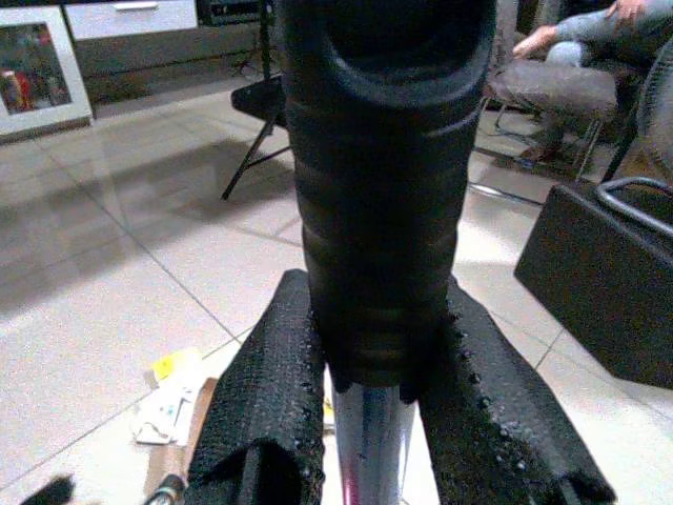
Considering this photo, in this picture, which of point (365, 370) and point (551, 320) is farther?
point (551, 320)

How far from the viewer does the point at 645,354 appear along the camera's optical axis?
2.965ft

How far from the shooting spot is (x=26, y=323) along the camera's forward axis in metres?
0.984

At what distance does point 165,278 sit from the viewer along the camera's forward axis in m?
1.120

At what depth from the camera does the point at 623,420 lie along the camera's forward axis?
880 mm

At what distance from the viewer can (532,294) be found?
1.152 metres

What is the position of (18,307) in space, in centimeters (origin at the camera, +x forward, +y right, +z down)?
(101.7, -76.5, 14.4)

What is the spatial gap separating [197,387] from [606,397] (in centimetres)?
87.4

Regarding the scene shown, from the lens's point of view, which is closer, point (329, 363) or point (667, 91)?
point (329, 363)

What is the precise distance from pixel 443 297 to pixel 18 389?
107.1 centimetres

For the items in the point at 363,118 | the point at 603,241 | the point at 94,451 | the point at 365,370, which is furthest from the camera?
the point at 603,241

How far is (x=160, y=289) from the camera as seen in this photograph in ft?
3.564

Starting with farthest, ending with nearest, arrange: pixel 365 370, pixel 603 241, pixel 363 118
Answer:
pixel 603 241
pixel 365 370
pixel 363 118

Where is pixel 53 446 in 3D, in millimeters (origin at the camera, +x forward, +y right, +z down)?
(783, -524, 367)

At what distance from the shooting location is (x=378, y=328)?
0.228 ft

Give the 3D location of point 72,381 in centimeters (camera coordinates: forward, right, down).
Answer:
(88.2, -55.2, 27.8)

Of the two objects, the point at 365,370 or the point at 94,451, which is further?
the point at 94,451

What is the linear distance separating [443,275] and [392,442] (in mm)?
53

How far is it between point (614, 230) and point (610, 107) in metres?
0.584

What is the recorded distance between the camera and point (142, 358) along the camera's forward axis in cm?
93.2

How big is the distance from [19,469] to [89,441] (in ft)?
0.359

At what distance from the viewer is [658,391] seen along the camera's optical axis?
3.081ft
